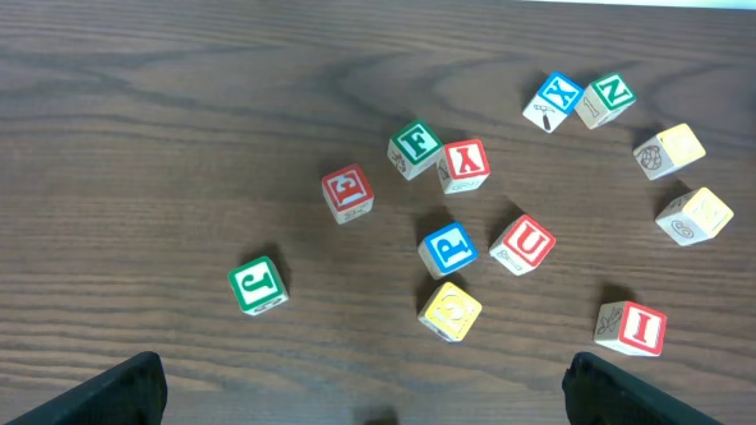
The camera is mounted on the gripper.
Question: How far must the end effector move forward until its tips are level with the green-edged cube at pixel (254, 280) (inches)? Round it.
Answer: Approximately 7 in.

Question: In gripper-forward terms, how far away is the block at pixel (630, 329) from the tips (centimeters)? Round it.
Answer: 15 cm along the approach axis.

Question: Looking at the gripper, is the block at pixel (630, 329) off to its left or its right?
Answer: Confirmed: right.

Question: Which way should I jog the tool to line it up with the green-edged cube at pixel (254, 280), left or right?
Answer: Left, I think.

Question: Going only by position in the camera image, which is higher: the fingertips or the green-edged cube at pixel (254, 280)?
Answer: The green-edged cube at pixel (254, 280) is higher in the camera image.

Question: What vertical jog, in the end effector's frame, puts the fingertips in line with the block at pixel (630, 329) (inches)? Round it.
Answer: For the arm to point straight at the block at pixel (630, 329), its up/down shift in the gripper's frame is 5 in down.

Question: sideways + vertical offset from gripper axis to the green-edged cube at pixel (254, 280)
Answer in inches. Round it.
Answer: Move 3 in to the left and 3 in down.

